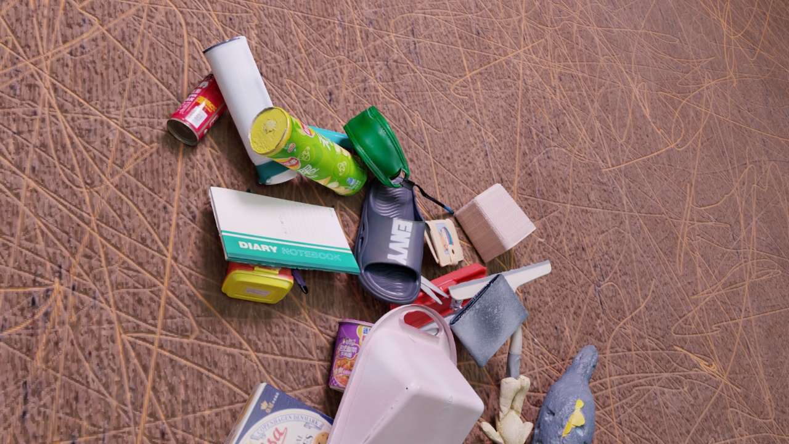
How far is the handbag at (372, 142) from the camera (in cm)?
95.7
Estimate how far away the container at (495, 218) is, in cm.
105.1
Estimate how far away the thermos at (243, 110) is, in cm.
87.2
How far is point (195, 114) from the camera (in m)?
0.854
